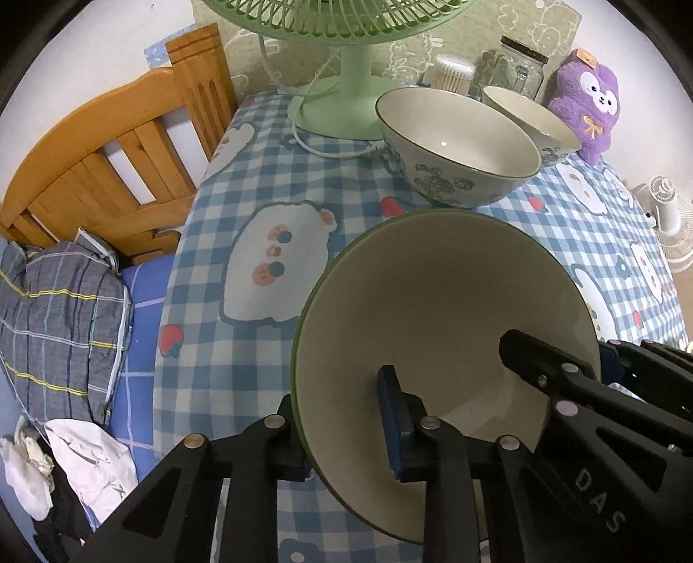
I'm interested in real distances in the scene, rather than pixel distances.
distance the point at 313,325 to the point at 140,390:
21.7 inches
the point at 341,355 distance from viewpoint:
3.8 inches
greater camera distance (the point at 497,318, the point at 294,169):
The point at 294,169
depth of the point at 272,192:
7.8 inches
distant one of the point at 313,325, the point at 140,390:
The point at 140,390
